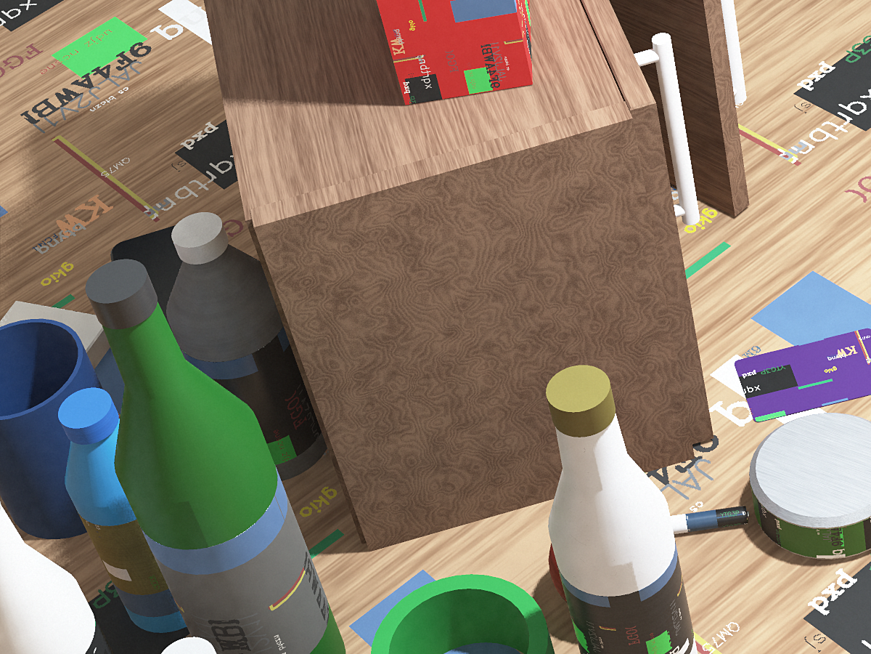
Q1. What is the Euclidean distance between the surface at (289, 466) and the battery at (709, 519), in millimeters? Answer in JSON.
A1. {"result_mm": 264}

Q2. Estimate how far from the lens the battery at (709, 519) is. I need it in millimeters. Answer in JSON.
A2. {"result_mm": 1180}

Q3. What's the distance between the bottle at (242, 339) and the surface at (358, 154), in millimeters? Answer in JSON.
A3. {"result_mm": 173}

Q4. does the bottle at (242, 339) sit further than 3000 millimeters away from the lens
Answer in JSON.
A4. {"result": false}

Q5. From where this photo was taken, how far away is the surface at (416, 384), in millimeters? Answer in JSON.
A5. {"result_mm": 1147}

